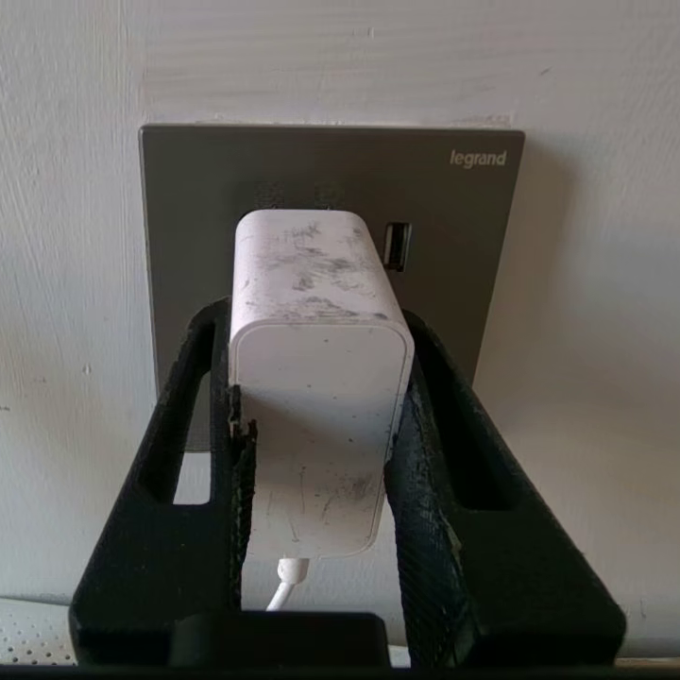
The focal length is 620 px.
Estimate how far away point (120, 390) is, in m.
0.180
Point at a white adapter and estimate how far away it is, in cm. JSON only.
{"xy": [320, 378], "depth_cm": 10.3}
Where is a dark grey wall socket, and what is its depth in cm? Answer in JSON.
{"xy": [452, 246], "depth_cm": 15.5}
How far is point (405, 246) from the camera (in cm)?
15.5
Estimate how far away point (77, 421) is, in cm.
18.4
